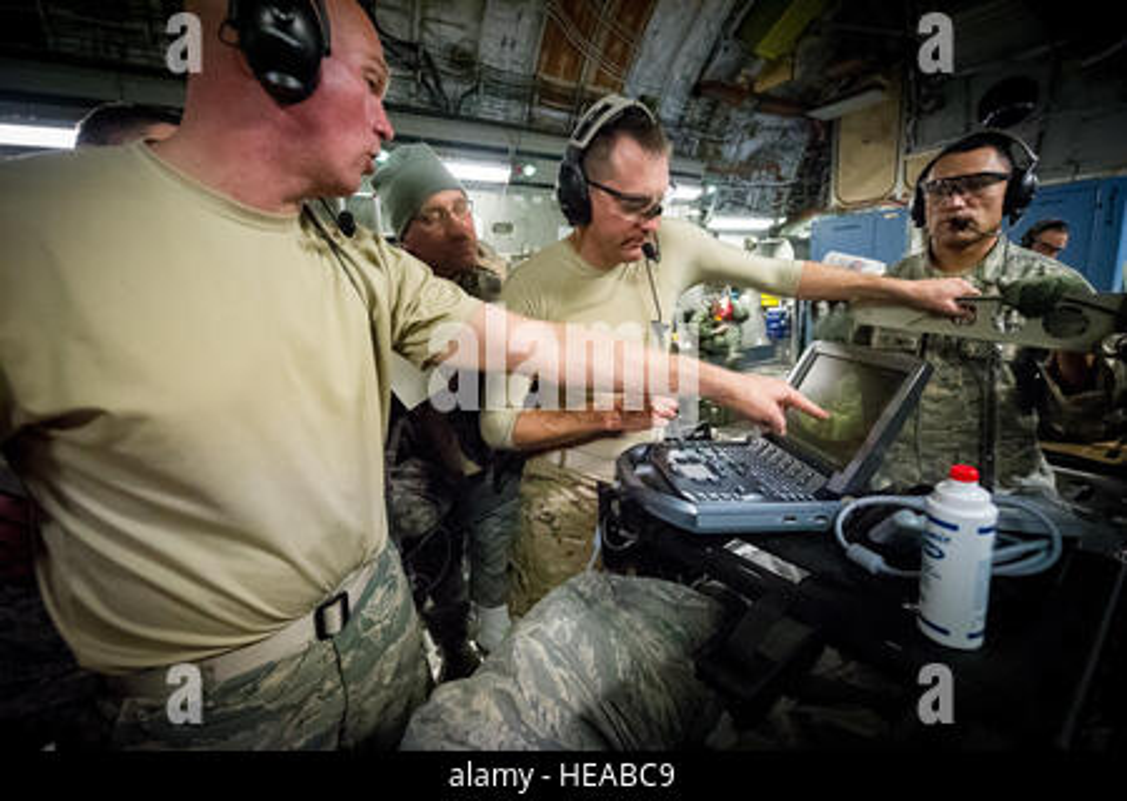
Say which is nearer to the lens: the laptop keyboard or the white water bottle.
white water bottle
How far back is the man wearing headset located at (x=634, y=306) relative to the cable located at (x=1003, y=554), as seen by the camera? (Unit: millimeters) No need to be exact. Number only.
573
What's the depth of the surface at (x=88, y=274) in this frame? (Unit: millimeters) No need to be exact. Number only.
595
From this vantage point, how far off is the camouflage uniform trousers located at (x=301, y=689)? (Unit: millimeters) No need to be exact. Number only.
737
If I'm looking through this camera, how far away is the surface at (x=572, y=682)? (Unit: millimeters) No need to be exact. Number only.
609
